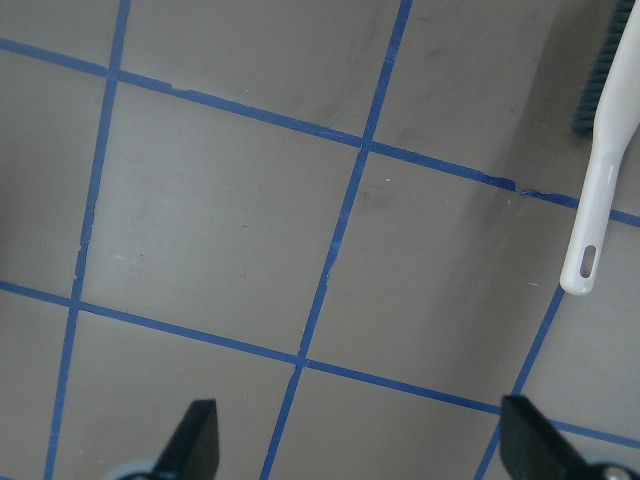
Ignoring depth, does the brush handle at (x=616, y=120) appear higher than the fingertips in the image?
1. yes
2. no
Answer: 1
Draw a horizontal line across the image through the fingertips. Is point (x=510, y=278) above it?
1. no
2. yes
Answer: 2
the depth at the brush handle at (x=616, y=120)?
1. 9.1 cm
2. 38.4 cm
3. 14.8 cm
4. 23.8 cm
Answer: 2
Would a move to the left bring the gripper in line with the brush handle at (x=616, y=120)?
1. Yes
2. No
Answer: 2
